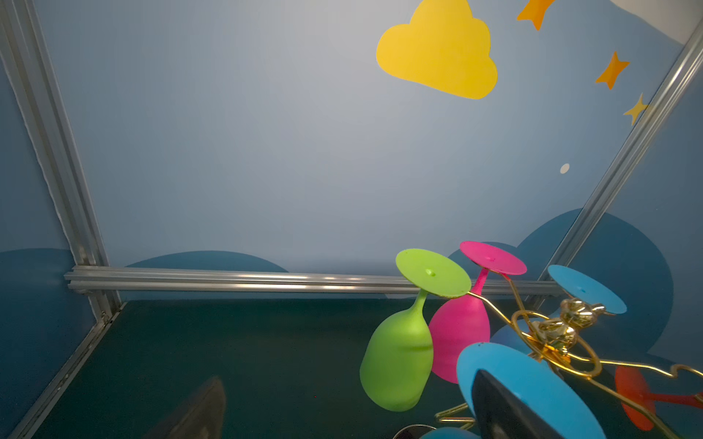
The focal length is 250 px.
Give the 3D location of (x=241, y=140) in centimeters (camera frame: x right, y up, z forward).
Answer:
(-18.0, 16.6, 42.5)

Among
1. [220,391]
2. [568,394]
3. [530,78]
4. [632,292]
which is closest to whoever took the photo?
[220,391]

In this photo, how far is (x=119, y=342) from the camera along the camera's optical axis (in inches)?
17.09

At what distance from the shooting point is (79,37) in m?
0.325

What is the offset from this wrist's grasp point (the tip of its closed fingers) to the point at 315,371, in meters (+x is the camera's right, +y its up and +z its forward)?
(-0.056, -0.172, 0.370)

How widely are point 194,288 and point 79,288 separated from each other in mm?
170

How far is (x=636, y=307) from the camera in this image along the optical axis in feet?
2.023

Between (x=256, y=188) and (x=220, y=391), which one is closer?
(x=220, y=391)

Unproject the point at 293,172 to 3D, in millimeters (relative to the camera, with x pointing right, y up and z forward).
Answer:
(-101, 127, 471)

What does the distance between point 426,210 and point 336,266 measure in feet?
0.814

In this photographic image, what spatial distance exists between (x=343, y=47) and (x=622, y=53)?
579 millimetres

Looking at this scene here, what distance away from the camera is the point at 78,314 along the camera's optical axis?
43.1cm

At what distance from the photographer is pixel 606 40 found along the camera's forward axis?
487 mm

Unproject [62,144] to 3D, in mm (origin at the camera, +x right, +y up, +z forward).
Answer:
(-419, 141, 367)

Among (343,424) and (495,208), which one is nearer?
(343,424)

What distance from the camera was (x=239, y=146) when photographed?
1.403ft

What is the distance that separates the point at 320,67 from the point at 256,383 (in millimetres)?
504

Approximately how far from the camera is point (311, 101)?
421 mm

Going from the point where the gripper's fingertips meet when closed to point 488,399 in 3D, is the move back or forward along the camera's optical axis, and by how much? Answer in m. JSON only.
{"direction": "back", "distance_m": 0.019}

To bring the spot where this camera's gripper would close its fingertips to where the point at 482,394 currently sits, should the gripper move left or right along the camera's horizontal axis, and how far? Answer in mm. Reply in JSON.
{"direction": "right", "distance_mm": 44}

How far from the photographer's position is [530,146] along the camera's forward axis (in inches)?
22.17

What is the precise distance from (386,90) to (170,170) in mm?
397

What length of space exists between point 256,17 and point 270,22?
20 millimetres

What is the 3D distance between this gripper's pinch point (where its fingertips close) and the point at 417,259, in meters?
0.181

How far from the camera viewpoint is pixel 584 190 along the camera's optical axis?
2.187 ft

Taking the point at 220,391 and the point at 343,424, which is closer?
the point at 220,391

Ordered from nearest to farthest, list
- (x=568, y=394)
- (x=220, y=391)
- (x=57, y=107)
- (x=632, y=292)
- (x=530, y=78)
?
(x=220, y=391) → (x=568, y=394) → (x=57, y=107) → (x=530, y=78) → (x=632, y=292)
